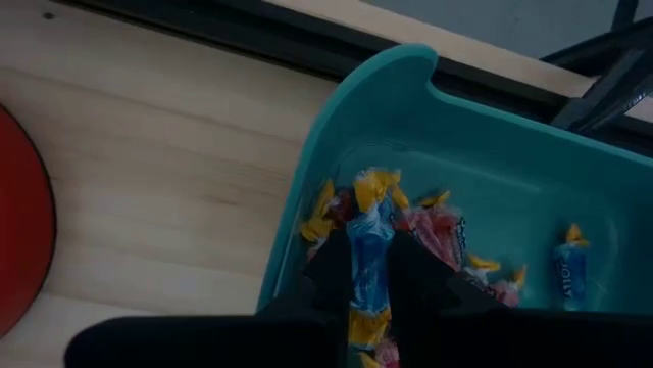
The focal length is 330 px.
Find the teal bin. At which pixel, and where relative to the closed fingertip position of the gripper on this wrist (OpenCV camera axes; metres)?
[490, 133], offset (0.056, -0.040, 0.027)

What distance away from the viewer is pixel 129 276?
15.9cm

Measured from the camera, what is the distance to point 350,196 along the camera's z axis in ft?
0.507

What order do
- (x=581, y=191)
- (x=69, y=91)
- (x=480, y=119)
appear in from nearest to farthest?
(x=480, y=119)
(x=69, y=91)
(x=581, y=191)

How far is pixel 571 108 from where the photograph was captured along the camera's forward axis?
15.4cm

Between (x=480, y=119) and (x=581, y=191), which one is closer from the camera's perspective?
(x=480, y=119)

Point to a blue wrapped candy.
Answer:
(369,245)

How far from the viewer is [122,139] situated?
0.506 ft

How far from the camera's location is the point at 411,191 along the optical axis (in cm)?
16.8

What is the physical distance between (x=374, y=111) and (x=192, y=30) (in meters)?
0.087

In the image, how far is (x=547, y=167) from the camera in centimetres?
15.7

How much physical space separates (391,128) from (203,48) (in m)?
0.096

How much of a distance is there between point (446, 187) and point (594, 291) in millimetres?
107

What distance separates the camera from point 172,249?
0.161 metres

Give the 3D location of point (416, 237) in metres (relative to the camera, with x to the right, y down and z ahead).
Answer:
(0.039, 0.023, 0.148)

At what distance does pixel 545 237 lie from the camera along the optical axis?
0.179m

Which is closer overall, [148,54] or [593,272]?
[148,54]

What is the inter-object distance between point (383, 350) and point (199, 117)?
0.449 ft

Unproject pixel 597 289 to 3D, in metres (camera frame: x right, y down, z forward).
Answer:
(0.151, 0.058, 0.184)
